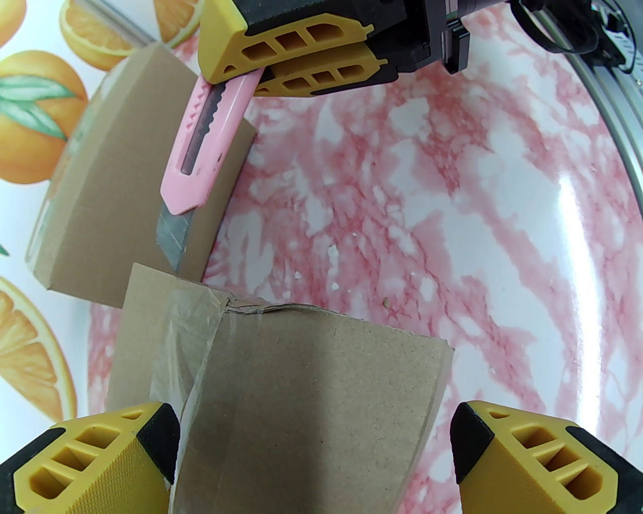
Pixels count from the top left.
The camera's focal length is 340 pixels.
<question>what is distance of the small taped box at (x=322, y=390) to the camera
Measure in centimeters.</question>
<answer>9.0 centimeters.</answer>
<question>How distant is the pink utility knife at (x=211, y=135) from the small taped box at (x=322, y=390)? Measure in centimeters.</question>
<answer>9.6 centimeters.</answer>
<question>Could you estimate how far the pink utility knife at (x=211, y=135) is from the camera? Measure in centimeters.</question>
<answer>11.6 centimeters.</answer>
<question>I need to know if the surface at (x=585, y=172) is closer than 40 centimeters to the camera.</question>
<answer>Yes.</answer>
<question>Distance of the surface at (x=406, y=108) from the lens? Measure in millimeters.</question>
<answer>294 millimeters.</answer>
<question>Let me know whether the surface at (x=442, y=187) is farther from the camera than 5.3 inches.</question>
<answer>Yes.</answer>
